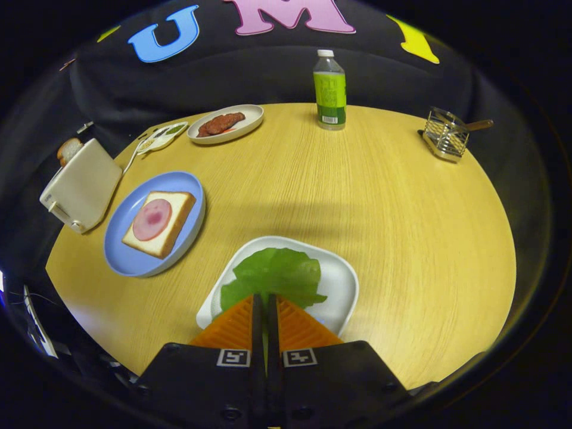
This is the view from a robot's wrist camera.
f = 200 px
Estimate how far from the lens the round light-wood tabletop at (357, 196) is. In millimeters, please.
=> 259
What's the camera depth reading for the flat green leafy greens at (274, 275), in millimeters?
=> 159
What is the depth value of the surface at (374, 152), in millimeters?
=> 316
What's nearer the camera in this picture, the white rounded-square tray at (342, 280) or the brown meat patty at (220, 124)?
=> white rounded-square tray
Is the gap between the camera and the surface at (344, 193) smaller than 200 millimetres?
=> no
